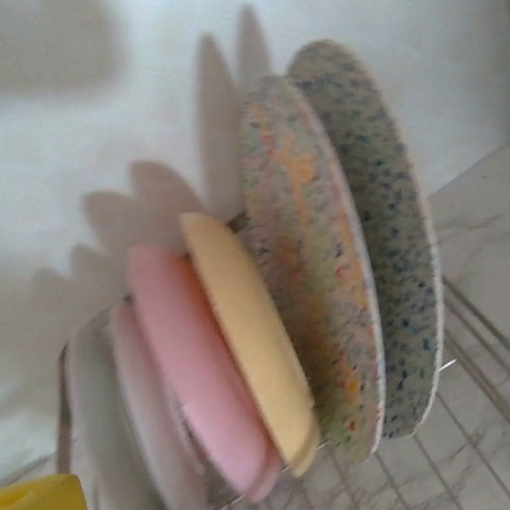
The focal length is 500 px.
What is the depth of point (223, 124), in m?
0.392
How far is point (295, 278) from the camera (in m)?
0.371
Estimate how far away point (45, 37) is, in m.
0.314
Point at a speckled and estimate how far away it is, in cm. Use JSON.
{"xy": [395, 255], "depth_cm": 23.3}
